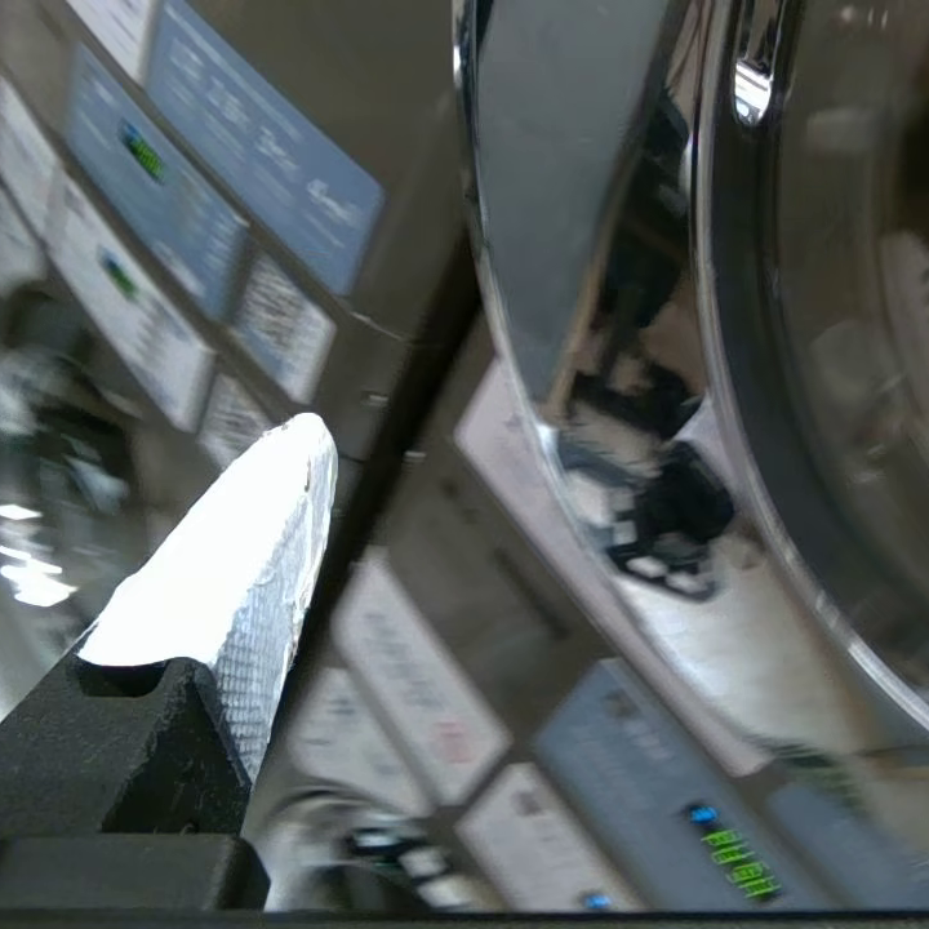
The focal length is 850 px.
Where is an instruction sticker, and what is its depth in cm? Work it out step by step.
Pixel: (448, 727)
Endpoints: (352, 584), (482, 778)
Apparent size = √((482 − 352)² + (778 − 584)²) = 234 px
Physical size ≈ 19.4 cm
Distance = focal length × physical size ÷ apparent size = 850 × 19.4 ÷ 234 = 70.5 cm
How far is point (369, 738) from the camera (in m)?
0.750
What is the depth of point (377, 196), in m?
0.575
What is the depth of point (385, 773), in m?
0.744
